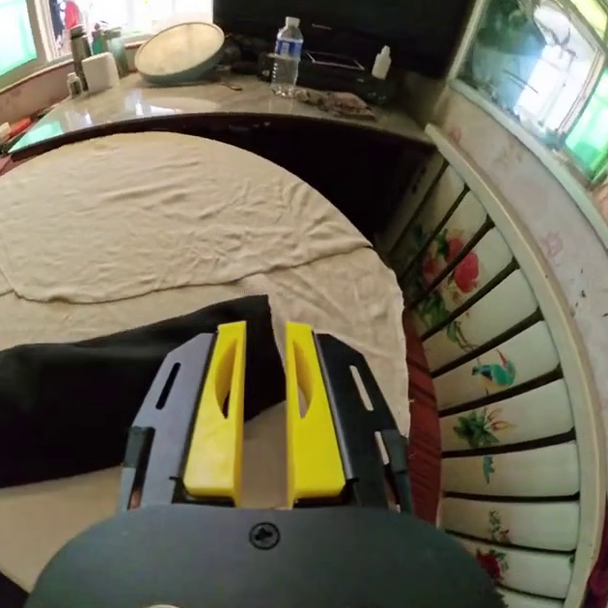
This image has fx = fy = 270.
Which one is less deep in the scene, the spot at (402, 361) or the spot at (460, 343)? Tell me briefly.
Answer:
The spot at (402, 361).
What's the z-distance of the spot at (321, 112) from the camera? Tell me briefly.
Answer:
I'd estimate 27 in.
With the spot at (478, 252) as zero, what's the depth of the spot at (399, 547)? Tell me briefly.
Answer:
Roughly -24 in.
